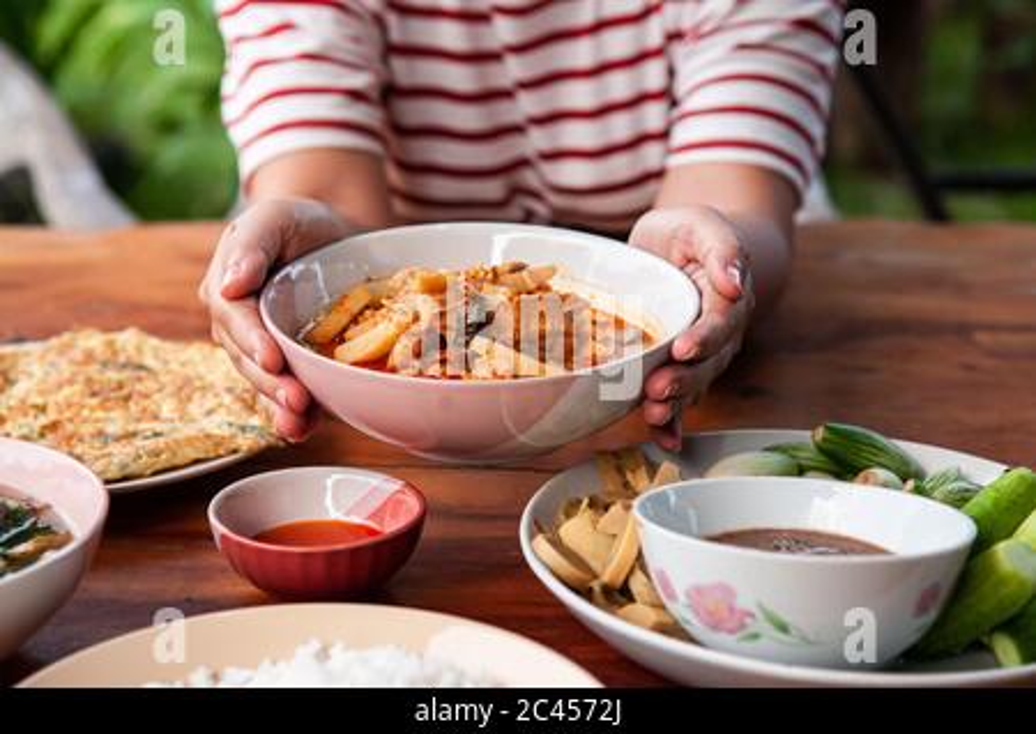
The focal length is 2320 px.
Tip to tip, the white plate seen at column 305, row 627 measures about 21.8 centimeters.
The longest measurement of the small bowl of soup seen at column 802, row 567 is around 12.2 centimeters.
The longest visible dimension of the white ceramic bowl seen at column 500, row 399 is 18.6 centimeters.
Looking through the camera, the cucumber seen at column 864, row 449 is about 104.6 centimeters away.
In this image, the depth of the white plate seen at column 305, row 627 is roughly 91.7 centimeters.
